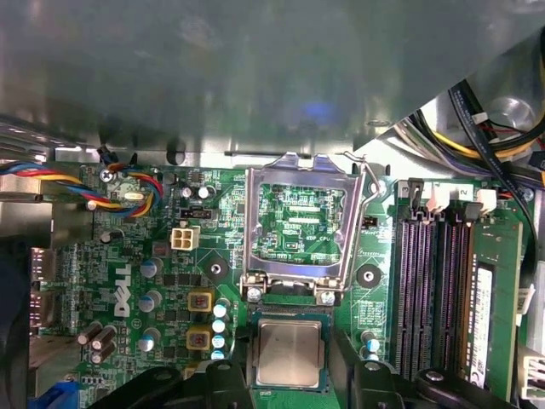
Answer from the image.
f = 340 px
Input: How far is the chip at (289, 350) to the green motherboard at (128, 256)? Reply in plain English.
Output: Straight line: 9.2cm.
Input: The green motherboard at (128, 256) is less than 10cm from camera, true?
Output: No.
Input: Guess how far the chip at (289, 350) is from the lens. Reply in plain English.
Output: I'd estimate 16.0cm.
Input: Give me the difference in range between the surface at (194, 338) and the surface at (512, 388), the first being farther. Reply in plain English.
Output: 3.0cm.
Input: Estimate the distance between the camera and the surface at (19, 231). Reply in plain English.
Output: Estimated at 13.7cm.
